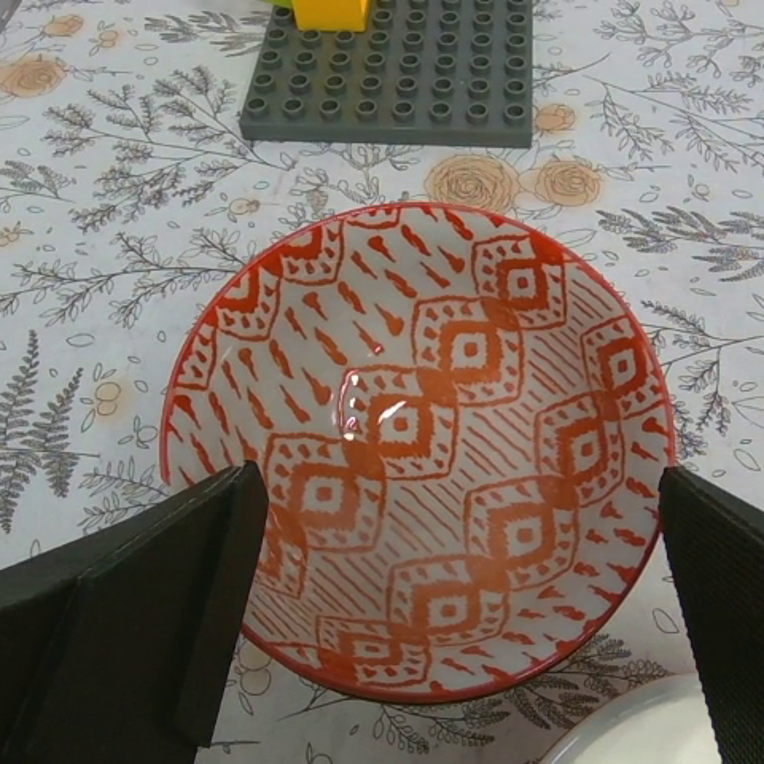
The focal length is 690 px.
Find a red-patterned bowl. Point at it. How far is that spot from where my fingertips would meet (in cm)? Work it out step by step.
Where the fingertips would meet: pixel (456, 475), depth ≈ 14.9 cm
Red-patterned bowl: pixel (419, 365), depth ≈ 20.0 cm
Ahead = object depth − fingertip depth = 20.0 − 14.9 = 5.1 cm
Right of the fingertips ≈ -1.2 cm
Down from the fingertips ≈ -2.6 cm
Total distance = √(ahead² + right² + down²) = √(5.1² + (-1.2)² + (-2.6)²) = 5.8 cm
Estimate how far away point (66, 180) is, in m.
0.292
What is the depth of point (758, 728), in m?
0.098
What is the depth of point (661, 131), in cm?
30.4
